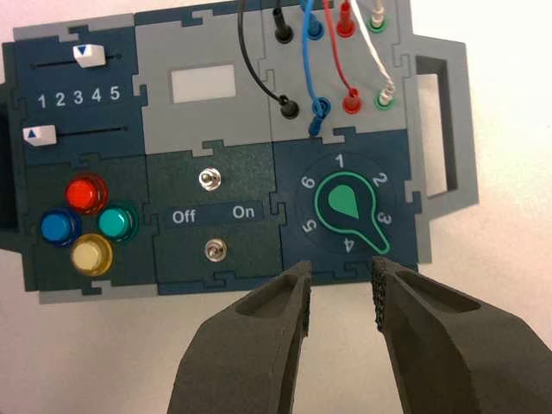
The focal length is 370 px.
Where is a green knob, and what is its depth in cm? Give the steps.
Position in the image: (344, 203)
Endpoints: (346, 234), (370, 184)
Span in the image = √((370 - 346)² + (234 - 184)²) = 55 px
Physical span ≈ 3.7 cm
Distance = focal length × physical span / span in the image = 370 × 3.7 / 55 = 24.9 cm
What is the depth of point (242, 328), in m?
0.079
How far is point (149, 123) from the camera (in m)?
0.281
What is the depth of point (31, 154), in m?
0.287
